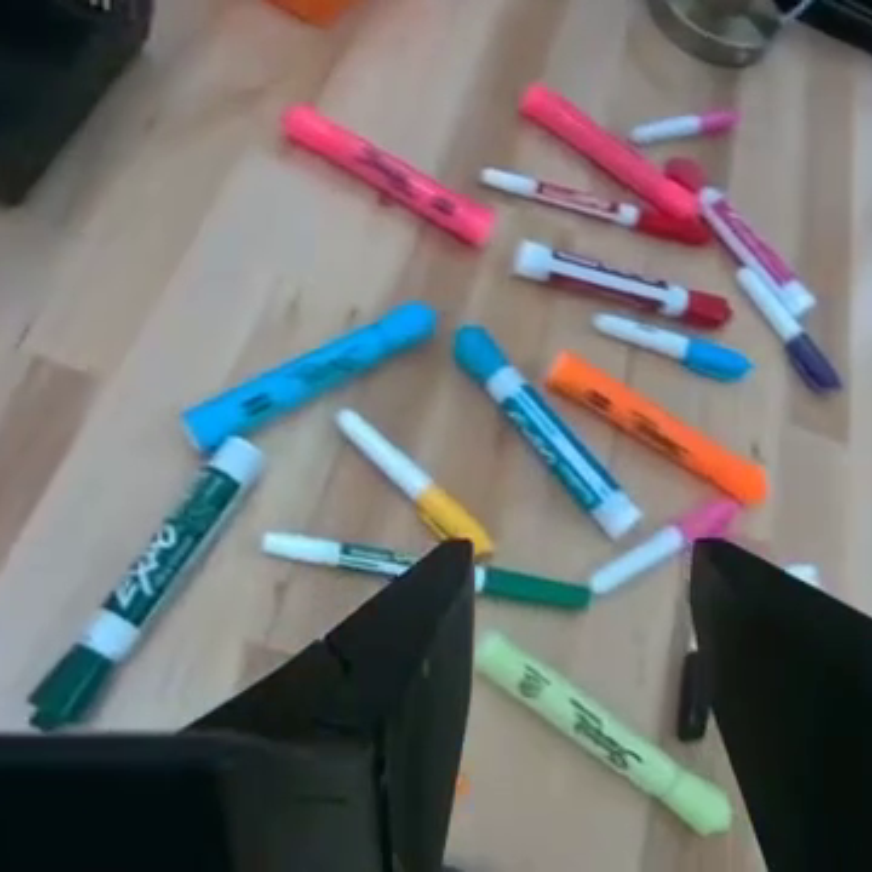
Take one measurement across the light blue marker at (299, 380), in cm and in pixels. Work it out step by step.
Real size ≈ 12.2 cm
Edges: (189, 435), (434, 314)
Size in the image = √((434 - 189)² + (435 - 314)²) = 273 px
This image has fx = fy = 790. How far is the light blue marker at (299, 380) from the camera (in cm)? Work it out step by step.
Distance = focal length × real size / size in the image = 790 × 12.2 / 273 = 35.3 cm
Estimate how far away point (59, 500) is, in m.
0.299
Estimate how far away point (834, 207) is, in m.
0.514
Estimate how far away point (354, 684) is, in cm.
6.6
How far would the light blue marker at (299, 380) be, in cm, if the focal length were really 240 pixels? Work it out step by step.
Distance = focal length × real size / size in the image = 240 × 12.2 / 273 = 10.7 cm
